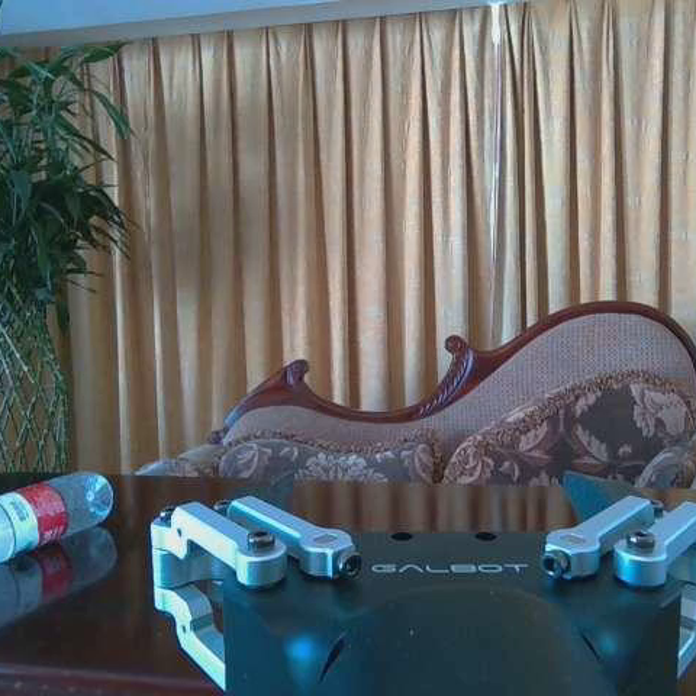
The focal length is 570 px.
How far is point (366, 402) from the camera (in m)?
2.552
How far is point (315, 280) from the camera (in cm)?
257.1
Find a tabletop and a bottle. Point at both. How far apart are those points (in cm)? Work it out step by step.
Tabletop: at (382, 505), depth ≈ 68.7 cm
Bottle: at (25, 519), depth ≈ 55.4 cm
Gap in the image plane ≈ 34.8 cm
Depth gap = 68.7 - 55.4 = 13.3 cm
Straight-line distance = √(gap in the image plane² + depth gap²) = √(34.8² + 13.3²) = 37.3 cm
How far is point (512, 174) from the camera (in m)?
2.422
